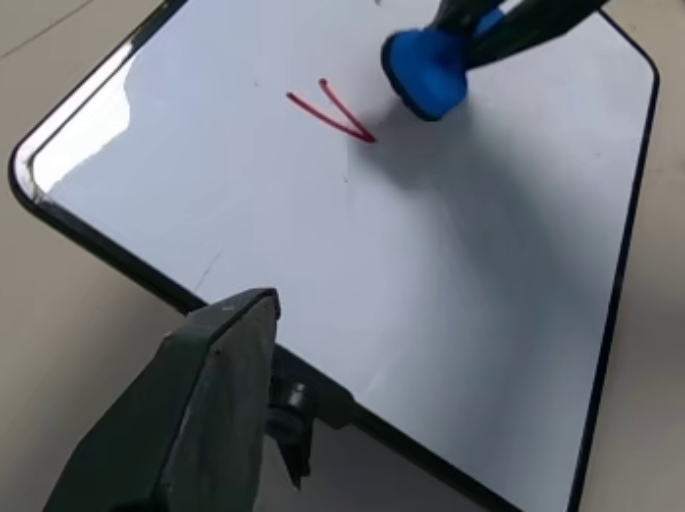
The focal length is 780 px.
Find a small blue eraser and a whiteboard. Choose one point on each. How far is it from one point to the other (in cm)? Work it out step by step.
Small blue eraser: at (422, 61), depth ≈ 28.1 cm
Whiteboard: at (242, 150), depth ≈ 24.6 cm
Offset in the image plane ≈ 6.8 cm
Depth offset = 28.1 - 24.6 = 3.5 cm
Distance = sqrt(offset in the image plane^2 + depth offset^2) = sqrt(6.8^2 + 3.5^2) = 7.6 cm
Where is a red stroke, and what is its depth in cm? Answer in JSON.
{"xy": [352, 130], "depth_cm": 28.0}
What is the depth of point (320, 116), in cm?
27.2
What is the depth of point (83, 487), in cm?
7.8
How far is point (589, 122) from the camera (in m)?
0.381
